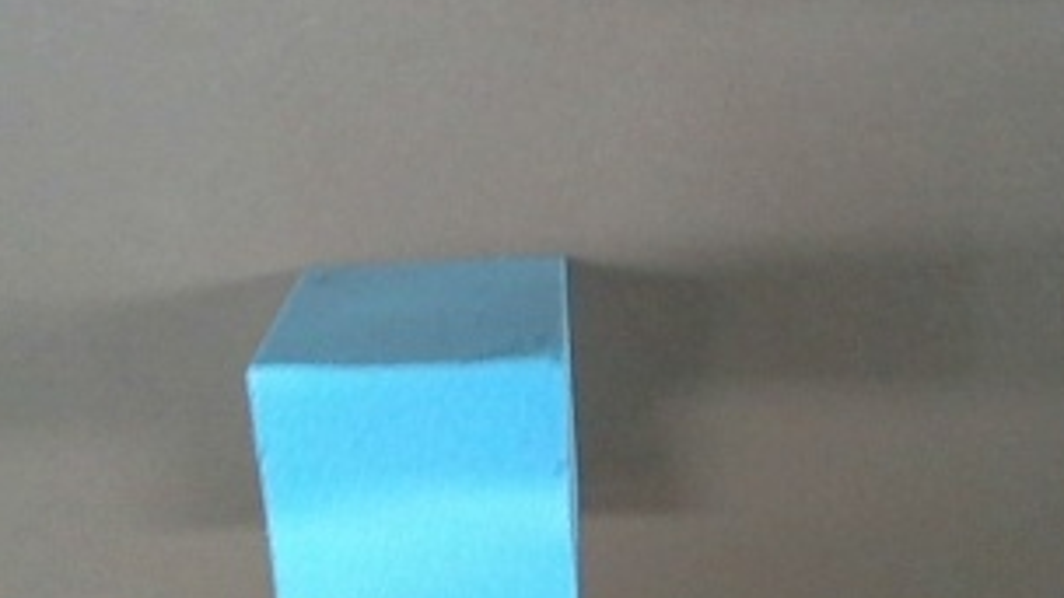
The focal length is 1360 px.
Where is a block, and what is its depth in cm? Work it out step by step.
Pixel: (421, 449)
Edge pixels: (256, 457), (575, 443)
Size in the image = √((575 - 256)² + (457 - 443)²) = 319 px
Actual size ≈ 5.9 cm
Depth = focal length × actual size / size in the image = 1360 × 5.9 / 319 = 25.2 cm
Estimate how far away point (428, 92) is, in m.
0.293
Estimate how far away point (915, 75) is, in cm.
29.1
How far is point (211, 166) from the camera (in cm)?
29.8
